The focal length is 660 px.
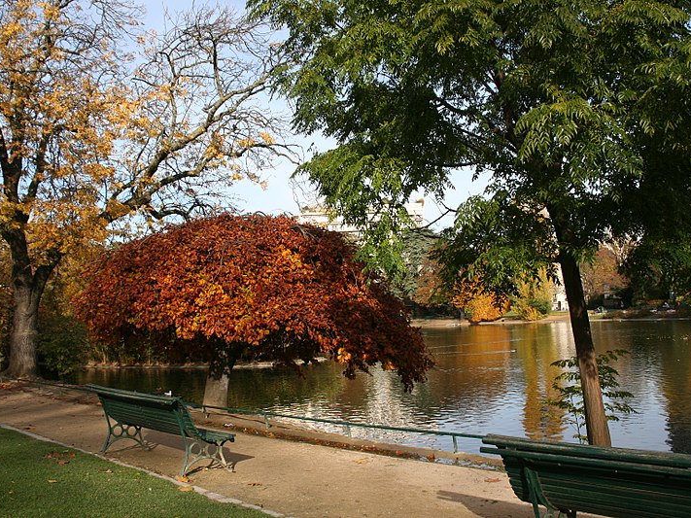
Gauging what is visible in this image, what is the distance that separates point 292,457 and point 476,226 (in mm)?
3774

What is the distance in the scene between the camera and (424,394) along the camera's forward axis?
69.0 ft

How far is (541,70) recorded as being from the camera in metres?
7.31

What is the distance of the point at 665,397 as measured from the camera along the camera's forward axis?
18285 millimetres

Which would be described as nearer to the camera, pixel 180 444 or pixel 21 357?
pixel 180 444

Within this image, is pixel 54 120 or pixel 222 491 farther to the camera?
pixel 54 120

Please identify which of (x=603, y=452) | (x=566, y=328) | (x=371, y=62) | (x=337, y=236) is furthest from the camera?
(x=566, y=328)

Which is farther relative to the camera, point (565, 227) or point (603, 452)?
point (565, 227)

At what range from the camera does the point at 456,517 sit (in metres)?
5.80

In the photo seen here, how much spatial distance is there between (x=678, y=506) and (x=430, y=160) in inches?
223

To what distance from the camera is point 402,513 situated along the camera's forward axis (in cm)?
597

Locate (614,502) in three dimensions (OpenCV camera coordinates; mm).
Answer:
(1774, 1608, 4402)

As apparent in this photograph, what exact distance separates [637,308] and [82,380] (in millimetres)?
58555

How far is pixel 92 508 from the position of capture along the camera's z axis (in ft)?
19.0

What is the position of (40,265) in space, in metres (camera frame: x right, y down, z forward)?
(-8.66, 0.19, 18.60)

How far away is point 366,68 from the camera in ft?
27.7

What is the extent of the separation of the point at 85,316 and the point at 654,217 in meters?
9.43

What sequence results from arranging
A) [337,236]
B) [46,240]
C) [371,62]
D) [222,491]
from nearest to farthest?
[222,491], [371,62], [337,236], [46,240]

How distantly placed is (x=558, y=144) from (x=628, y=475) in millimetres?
3689

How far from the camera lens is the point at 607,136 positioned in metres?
6.64

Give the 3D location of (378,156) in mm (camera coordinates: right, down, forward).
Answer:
(440, -1365, 8863)

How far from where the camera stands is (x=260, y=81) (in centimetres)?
1869

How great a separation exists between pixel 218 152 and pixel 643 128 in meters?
13.3
